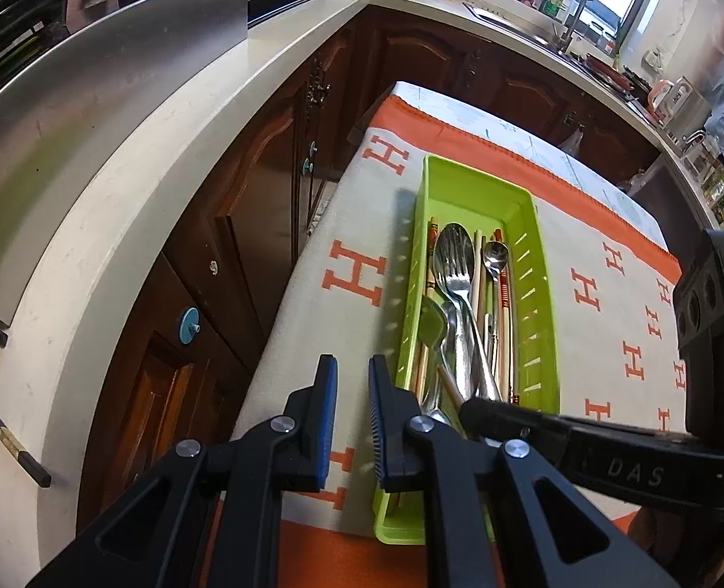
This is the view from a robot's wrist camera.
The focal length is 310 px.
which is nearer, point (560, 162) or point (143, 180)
Point (143, 180).

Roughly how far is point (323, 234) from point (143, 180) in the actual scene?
Around 14.5 cm.

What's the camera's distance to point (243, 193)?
Around 32.7 cm.

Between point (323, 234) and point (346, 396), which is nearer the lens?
Point (346, 396).

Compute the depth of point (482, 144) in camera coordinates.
Around 36.9 cm.

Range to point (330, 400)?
Around 9.6 cm.

